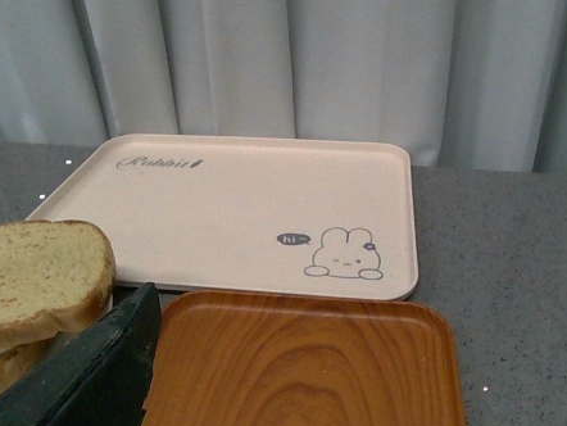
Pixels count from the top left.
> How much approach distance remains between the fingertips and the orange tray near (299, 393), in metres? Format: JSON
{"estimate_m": 0.15}
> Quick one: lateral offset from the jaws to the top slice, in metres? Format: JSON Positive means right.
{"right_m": -0.21}
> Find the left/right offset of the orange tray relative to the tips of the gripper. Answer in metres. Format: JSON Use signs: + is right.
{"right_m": -0.02}
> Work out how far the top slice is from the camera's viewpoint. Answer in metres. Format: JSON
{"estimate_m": 0.33}
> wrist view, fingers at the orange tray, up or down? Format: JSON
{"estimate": "down"}
